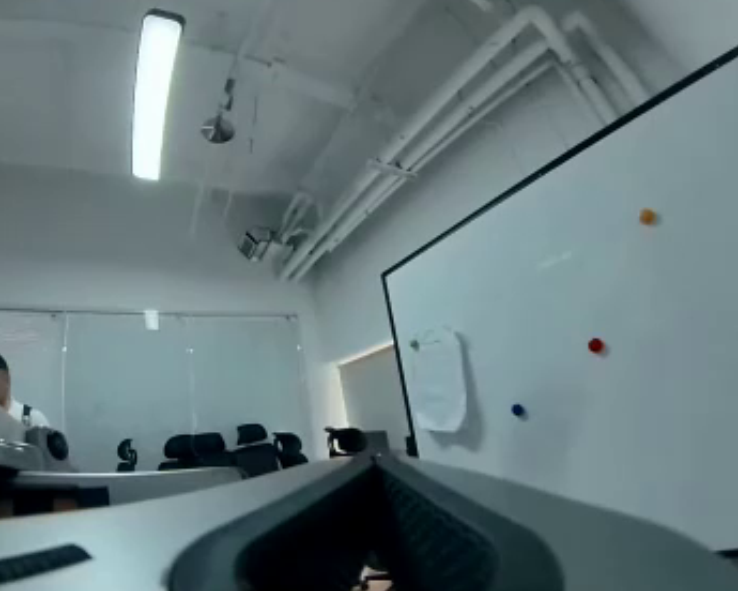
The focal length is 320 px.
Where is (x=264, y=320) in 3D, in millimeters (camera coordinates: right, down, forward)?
(-1173, 273, 3510)

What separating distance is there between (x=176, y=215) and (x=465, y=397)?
12.008ft

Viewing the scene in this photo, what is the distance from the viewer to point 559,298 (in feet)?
2.136

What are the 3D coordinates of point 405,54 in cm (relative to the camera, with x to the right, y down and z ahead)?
(27.3, -184.8, 214.8)

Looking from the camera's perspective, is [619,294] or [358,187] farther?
[358,187]

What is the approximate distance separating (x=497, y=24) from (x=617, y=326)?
7.127 feet

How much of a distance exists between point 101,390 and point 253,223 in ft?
7.895

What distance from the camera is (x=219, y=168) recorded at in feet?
9.975

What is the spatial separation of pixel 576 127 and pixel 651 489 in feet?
5.751

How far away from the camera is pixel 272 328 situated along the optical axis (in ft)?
11.579

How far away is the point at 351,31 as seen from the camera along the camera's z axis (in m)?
1.943

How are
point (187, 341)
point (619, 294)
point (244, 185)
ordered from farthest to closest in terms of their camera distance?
point (244, 185) > point (187, 341) > point (619, 294)

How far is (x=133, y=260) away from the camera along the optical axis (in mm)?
2905

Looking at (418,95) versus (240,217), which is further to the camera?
(240,217)

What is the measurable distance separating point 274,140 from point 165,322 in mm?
2081

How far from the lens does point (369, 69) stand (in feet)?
7.451

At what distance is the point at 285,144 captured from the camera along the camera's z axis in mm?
2955

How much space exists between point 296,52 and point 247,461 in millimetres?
3348

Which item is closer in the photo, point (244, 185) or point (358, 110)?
point (358, 110)

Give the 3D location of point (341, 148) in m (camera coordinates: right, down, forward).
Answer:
(-0.277, -1.456, 3.048)

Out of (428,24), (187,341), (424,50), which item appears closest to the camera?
(428,24)

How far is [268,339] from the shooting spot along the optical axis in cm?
346.3

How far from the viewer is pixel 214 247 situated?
11.349ft
